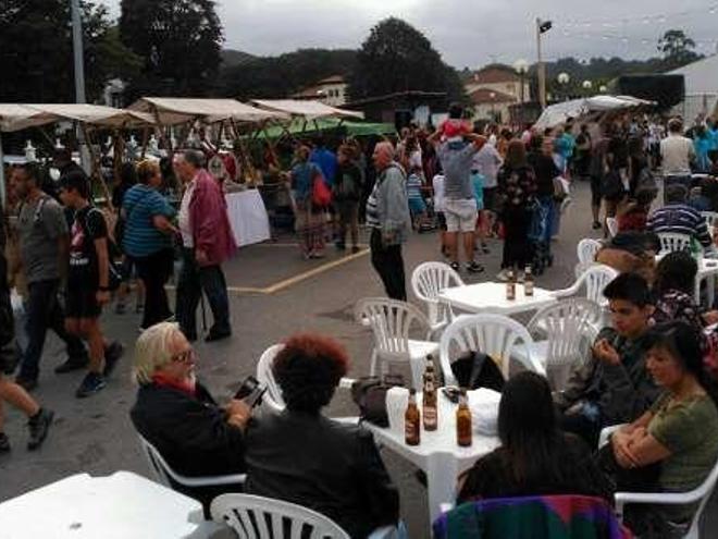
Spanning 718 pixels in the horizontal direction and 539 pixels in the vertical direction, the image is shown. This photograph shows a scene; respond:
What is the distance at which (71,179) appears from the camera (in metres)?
6.61

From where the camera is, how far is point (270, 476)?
316 cm

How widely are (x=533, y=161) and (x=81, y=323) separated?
652 centimetres

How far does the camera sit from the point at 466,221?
34.6 feet

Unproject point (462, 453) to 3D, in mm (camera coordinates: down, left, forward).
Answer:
(785, -443, 3651)

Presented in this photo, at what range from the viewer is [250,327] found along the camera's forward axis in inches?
340

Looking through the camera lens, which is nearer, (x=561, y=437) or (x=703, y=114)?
(x=561, y=437)

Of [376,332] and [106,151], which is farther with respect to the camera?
[106,151]

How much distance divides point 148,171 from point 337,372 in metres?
4.97

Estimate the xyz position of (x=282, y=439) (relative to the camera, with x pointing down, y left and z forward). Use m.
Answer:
(0.63, 0.28, 3.15)

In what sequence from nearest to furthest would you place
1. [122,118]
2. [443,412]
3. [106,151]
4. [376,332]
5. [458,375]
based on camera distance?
[443,412] < [458,375] < [376,332] < [122,118] < [106,151]

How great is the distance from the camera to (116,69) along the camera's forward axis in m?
37.5

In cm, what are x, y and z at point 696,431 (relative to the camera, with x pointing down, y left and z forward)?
(64, -133, 337)

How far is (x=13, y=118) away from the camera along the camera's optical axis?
463 inches

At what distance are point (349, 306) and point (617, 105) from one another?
43.2 ft

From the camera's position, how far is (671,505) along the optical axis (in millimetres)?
3430

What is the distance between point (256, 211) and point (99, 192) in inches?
207

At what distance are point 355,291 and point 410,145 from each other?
7.99 meters

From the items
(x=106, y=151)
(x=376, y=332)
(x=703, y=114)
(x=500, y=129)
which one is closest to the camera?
(x=376, y=332)

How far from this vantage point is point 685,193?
10144mm

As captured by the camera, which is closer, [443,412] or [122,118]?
[443,412]

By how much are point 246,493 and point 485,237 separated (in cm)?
1051

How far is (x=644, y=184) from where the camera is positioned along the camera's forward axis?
40.2 feet
